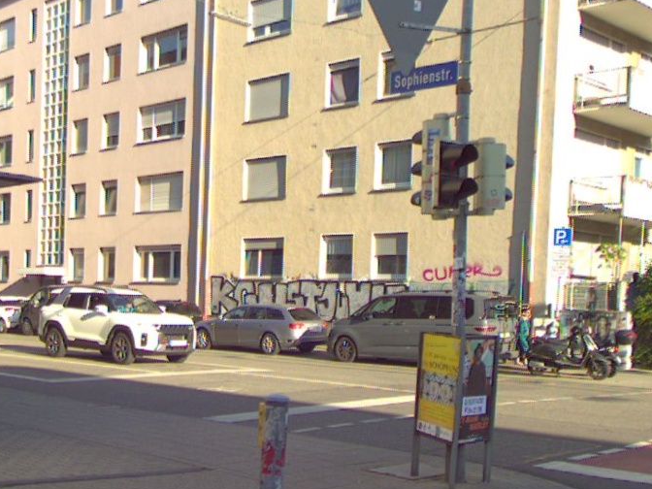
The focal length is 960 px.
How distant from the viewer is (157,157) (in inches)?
1514

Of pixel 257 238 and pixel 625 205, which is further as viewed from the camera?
pixel 257 238

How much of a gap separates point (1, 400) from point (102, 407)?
4.78ft

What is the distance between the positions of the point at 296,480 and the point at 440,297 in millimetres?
17443

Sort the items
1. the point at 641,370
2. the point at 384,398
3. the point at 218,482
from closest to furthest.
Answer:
the point at 218,482 < the point at 384,398 < the point at 641,370

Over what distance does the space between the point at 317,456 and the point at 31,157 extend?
3823cm

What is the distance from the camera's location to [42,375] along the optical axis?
55.6ft

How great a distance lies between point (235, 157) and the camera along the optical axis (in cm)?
3563

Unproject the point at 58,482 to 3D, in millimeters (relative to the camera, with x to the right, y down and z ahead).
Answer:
(-1996, 1708, 6897)

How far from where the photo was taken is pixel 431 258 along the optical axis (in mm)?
30123

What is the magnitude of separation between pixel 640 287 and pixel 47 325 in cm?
1595

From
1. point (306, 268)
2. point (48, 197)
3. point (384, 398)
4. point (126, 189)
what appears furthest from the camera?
point (48, 197)

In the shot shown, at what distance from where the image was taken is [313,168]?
33.3 m

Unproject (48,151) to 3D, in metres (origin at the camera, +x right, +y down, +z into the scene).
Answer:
(-12.80, -4.22, 43.56)

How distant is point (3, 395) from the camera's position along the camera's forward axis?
1308 centimetres

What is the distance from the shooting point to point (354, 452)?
950cm

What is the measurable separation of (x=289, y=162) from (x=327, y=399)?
20.0m

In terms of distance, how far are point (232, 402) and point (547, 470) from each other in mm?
5657

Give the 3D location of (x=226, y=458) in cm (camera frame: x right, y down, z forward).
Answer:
(-91, 188, 869)

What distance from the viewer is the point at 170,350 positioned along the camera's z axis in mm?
22362

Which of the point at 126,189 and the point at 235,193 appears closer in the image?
the point at 235,193

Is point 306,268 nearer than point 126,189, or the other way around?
point 306,268

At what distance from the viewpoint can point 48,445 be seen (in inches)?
342
